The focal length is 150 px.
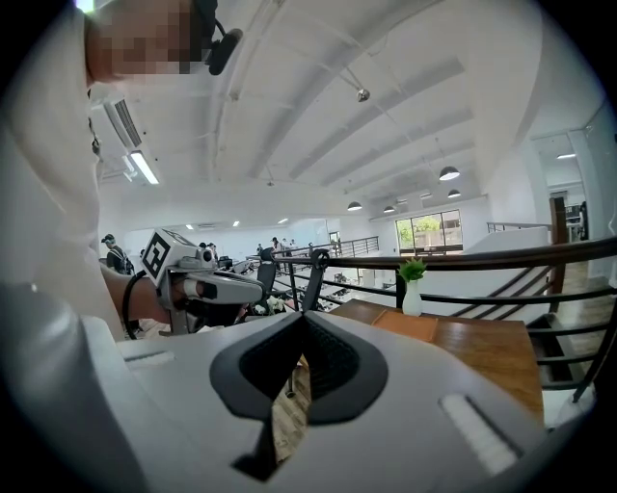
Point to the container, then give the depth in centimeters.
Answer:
[412,327], 46.1 centimeters

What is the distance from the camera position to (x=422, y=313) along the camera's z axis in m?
0.613

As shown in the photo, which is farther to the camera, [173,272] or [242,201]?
[242,201]

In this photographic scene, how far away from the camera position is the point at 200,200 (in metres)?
4.270

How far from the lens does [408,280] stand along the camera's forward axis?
2.027ft

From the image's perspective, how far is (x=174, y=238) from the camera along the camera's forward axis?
0.177 meters

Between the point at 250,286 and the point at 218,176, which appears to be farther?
the point at 218,176

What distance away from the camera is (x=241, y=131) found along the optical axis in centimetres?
262.6

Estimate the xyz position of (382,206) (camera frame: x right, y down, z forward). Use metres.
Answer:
(3.600, -1.726, 6.203)

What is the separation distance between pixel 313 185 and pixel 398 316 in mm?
5940

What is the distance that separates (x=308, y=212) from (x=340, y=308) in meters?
5.248

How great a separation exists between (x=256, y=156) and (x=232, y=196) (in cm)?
176.0

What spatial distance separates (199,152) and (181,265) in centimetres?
423.0

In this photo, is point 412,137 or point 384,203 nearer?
point 412,137

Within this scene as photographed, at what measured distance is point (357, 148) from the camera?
3825 mm

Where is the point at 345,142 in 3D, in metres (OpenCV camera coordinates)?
(1.135, -2.804, 3.479)

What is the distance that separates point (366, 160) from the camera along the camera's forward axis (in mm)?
4268

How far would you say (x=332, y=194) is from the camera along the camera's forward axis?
6.099 metres
